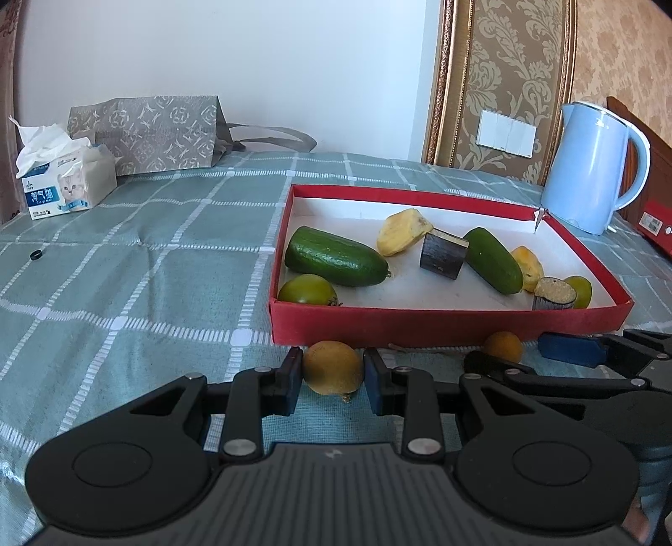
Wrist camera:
Q: Taking depth into account, what's the distance between the paper bag @ 147,133 and the red box @ 445,326 in cm?
A: 49.3
Q: Find the depth of the red box @ 445,326. I need it in cm.
A: 17.1
Q: Tell me whether the paper bag @ 147,133 is closer to the camera than the point at 145,287.
A: No.
Q: Not the pixel distance, the real one: how far is the point at 438,226 from the point at 145,287 in cm?
A: 29.1
Q: What distance is the point at 258,500 from the camera at in cm?
A: 4.6
Q: I need the actual distance from the point at 258,500 to the point at 264,332, not the on-screen one. I need it in cm.
A: 14.5
Q: camera to the point at 420,27 distance pls
I need it in cm.
A: 55.4
